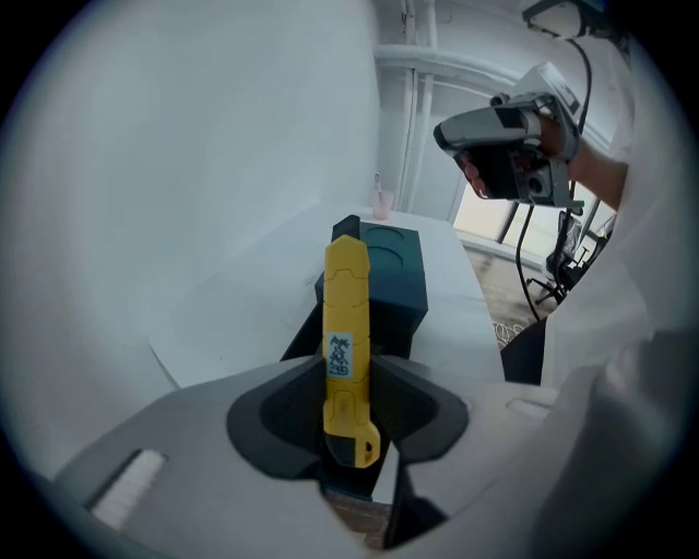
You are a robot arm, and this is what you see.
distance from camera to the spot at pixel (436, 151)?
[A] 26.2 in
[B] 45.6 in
B
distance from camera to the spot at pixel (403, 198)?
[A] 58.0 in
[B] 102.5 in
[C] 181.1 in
A
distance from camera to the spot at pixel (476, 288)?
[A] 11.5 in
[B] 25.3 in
A
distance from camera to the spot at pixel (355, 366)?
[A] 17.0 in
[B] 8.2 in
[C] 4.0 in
C
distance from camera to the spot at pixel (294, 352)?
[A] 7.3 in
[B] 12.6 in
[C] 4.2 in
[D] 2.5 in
A
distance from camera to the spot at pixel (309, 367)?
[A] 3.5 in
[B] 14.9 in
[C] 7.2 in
A
